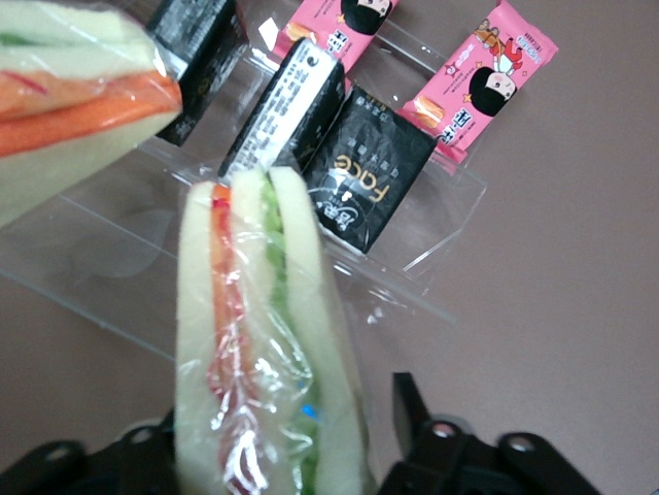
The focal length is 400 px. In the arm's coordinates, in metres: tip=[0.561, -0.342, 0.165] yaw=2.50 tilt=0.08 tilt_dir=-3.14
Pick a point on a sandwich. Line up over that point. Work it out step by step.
Sandwich: at (263, 360)
Where the gripper would land: (309, 384)
Offset right in the picture: about -0.012 m
Offset up in the picture: about 0.025 m
Picture right, in the arm's axes = (cos(yaw), sin(yaw)) = (cos(2.50), sin(2.50)) = (-0.801, 0.598)
Picture up, in the arm's axes = (-sin(yaw), cos(yaw)) = (-0.598, -0.801)
Move = offset right * picture right + offset up * picture up = -0.012 * (-0.801, 0.598) + 0.025 * (-0.598, -0.801) = (-0.005, -0.027) m
New position = tip + move = (0.561, -0.342) + (-0.005, -0.027) = (0.556, -0.369) m
Length of the move = sqrt((-0.005)^2 + (-0.027)^2) = 0.027 m
Already lined up (within 0.02 m)? 0.027 >= 0.02, so no
